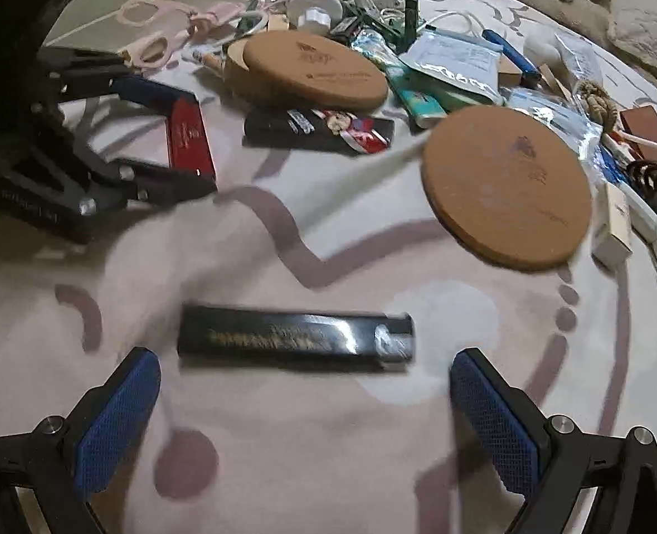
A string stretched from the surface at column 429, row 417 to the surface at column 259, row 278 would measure 7.8 cm.
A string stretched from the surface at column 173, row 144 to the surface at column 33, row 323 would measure 11.7 cm.
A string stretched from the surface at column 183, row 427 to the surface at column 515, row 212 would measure 16.0 cm.
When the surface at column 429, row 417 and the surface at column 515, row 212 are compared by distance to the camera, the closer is the surface at column 429, row 417.
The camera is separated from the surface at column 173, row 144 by 16.5 cm.
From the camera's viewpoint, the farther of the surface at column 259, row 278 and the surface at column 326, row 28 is the surface at column 326, row 28.
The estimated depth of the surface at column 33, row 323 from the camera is 10.1 cm.
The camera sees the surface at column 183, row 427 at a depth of 9.3 cm.
